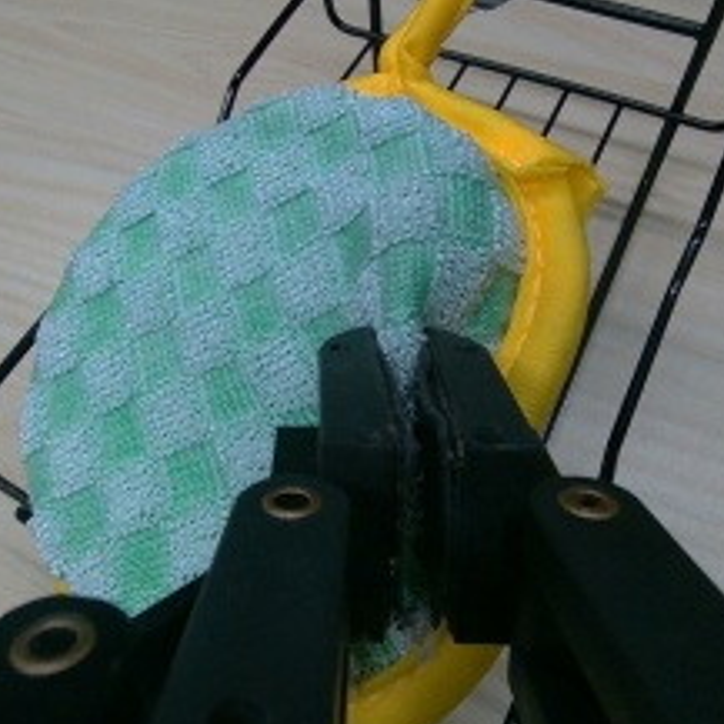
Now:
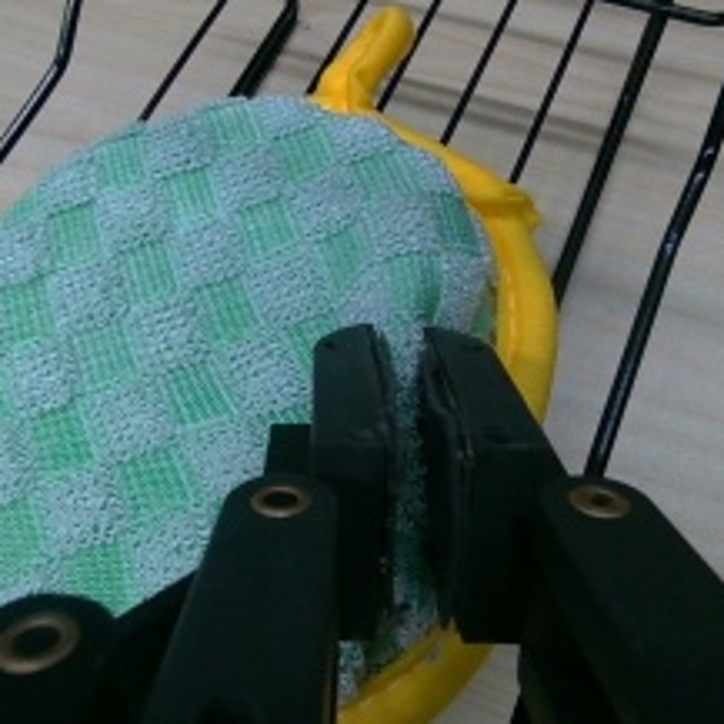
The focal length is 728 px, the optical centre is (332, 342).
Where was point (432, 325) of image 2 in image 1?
moved
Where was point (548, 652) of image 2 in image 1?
on the gripper
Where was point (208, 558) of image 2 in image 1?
on the gripper
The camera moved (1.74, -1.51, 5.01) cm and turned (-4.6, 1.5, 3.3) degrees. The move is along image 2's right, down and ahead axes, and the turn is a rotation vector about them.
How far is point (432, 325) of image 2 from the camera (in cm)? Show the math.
Same point in image 1: it moved, so can't triangulate
Estimated depth ≈ 10.5 cm
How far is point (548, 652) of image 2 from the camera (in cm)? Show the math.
Same point in image 1: it moves with the camera, so can't triangulate
Estimated depth ≈ 7.1 cm
